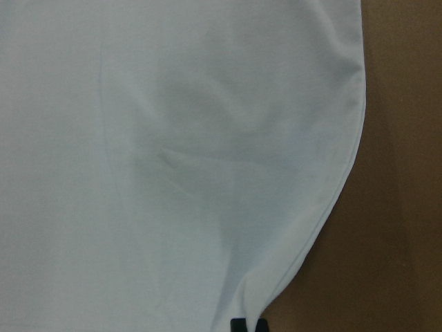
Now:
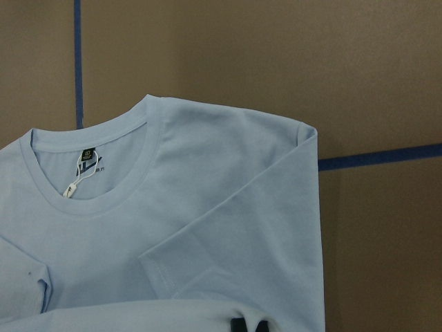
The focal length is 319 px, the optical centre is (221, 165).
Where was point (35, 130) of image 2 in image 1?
out of view
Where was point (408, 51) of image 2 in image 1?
out of view
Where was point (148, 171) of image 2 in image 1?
out of view
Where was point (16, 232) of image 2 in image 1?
out of view
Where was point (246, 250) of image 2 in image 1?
out of view
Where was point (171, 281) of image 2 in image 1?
out of view
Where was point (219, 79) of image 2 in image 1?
out of view
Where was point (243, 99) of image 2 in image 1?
out of view
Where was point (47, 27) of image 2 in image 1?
out of view
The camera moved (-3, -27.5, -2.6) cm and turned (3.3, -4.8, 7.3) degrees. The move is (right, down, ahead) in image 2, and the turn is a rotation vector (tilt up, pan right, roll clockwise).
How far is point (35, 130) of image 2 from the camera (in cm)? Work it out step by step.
Same point in image 1: out of view, so can't triangulate
Depth: about 38.6 cm
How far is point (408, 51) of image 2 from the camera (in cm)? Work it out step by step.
Same point in image 1: out of view, so can't triangulate
Depth: about 26.7 cm
